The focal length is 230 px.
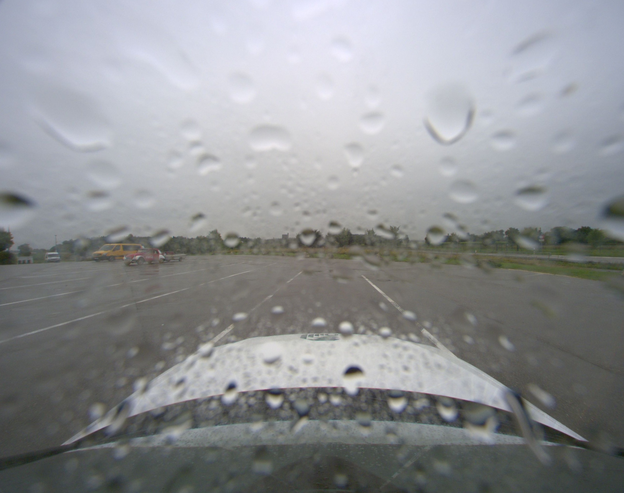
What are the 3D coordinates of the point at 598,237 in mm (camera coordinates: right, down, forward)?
(79196, -2011, 65497)

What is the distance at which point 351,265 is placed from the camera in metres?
18.7

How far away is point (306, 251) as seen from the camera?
35.6 meters

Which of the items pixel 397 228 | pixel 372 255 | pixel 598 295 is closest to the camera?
pixel 598 295

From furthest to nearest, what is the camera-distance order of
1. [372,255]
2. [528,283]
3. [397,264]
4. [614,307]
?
[372,255]
[397,264]
[528,283]
[614,307]

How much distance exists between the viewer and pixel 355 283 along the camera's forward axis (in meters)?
9.41

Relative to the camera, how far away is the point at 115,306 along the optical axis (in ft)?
20.2

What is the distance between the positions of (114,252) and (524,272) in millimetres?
40192

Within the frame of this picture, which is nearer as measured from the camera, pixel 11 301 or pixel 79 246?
pixel 11 301

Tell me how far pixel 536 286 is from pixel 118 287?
1529 cm

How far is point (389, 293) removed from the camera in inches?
298

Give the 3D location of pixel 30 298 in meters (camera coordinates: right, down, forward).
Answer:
(-8.79, 1.62, 7.19)

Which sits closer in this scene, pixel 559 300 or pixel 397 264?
pixel 559 300

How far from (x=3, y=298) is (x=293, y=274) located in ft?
34.0

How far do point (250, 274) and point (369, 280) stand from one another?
22.7 ft

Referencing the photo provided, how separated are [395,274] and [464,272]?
11.9ft

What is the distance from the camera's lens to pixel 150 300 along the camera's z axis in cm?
674

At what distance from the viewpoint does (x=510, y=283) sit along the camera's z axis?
8578mm

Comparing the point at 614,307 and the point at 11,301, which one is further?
the point at 11,301

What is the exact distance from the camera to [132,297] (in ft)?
23.9

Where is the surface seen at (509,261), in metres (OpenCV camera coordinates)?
(13.42, 1.15, 16.25)

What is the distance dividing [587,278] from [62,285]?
21003 millimetres

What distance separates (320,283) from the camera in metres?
9.92
